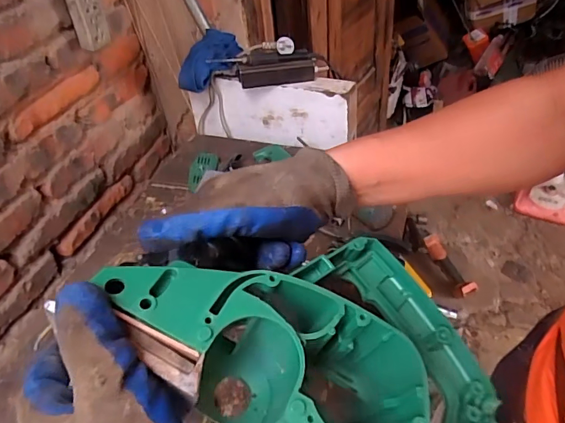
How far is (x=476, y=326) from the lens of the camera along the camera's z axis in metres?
1.42

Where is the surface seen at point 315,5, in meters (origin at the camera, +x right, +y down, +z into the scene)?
(0.095, -0.583, 1.166)

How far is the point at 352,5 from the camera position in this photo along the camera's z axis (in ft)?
4.12

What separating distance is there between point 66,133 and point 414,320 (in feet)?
2.57

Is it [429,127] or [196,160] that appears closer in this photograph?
[429,127]

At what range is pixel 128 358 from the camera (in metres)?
0.23

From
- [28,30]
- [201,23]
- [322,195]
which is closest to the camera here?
[322,195]

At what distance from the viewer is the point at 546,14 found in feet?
7.23

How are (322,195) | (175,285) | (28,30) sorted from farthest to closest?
1. (28,30)
2. (322,195)
3. (175,285)

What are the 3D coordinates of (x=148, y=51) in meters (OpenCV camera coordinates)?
(-0.313, -0.387, 1.039)

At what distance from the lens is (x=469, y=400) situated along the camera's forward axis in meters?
0.32

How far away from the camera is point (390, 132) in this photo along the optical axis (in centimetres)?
33.1

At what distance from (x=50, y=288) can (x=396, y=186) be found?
80.6cm

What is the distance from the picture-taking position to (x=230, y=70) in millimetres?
862

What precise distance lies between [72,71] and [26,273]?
38.2 centimetres

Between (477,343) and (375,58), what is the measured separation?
1041 mm

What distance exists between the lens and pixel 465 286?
55.31 inches

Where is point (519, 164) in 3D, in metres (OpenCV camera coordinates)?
(0.196, -0.040, 0.338)

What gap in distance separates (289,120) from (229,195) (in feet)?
2.02

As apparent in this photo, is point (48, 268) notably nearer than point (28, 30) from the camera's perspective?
No

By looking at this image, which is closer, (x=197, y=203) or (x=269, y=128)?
(x=197, y=203)

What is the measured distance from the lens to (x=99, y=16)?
79.0 cm

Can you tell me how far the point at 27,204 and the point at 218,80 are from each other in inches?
16.23
